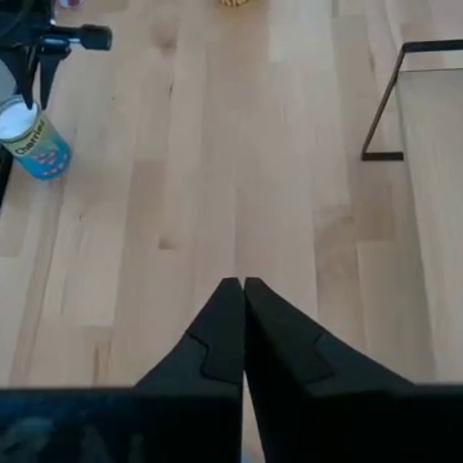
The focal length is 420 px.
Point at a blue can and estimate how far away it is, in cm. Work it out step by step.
Position in the image: (19, 126)
Opposite edges: (13, 156), (50, 120)
Size in pixels = √((50 − 13)² + (156 − 120)²) = 52 px
Physical size ≈ 6.5 cm
Depth = focal length × physical size / size in pixels = 420 × 6.5 / 52 = 52.5 cm
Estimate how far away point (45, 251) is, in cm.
54.1
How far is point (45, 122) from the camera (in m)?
0.530
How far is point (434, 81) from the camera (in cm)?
38.1
